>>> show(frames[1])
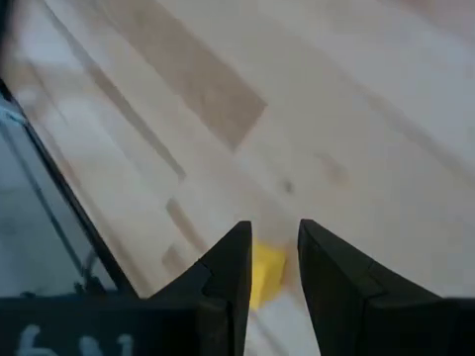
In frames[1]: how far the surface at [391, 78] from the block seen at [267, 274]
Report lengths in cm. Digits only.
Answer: 14.0
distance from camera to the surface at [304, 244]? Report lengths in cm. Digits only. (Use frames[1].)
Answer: 9.5
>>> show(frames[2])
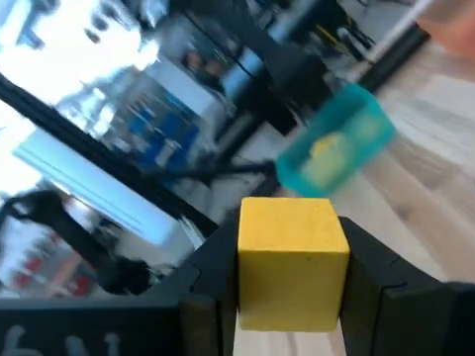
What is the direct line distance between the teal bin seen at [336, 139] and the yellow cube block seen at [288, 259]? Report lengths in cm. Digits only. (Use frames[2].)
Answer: 41.6
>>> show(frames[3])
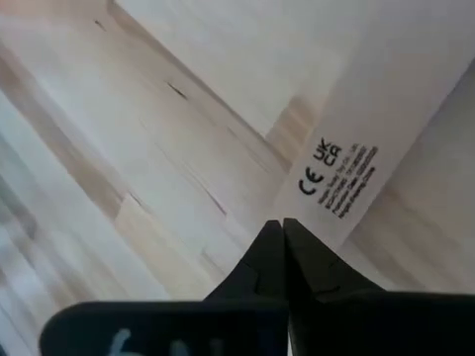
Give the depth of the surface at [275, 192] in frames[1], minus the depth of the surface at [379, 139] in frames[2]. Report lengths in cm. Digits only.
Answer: -23.9
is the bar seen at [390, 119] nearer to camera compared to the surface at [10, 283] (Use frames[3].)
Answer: Yes.
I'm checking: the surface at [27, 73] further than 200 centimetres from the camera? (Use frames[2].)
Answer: Yes.
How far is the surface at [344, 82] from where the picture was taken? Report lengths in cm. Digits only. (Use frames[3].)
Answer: 10.9
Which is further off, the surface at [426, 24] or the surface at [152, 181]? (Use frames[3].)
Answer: surface at [152, 181]
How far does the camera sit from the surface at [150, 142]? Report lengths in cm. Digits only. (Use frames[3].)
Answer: 18.5
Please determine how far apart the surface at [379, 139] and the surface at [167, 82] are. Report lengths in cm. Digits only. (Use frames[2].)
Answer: 374.6
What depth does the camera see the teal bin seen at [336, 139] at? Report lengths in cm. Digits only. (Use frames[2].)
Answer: 46.9
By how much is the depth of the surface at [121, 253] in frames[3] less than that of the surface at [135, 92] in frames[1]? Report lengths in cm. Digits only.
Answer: 7.4
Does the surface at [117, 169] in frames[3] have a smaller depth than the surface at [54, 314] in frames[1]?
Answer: No.
